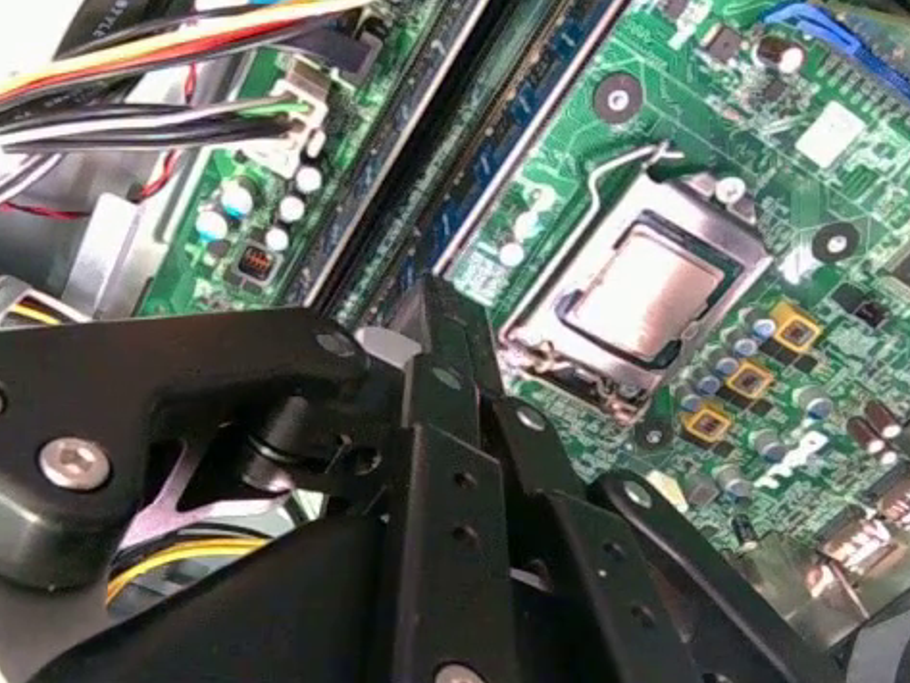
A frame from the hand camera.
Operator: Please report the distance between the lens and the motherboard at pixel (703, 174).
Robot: about 190 mm
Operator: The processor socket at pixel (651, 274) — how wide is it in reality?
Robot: about 66 mm
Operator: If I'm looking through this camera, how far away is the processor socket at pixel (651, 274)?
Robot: about 202 mm
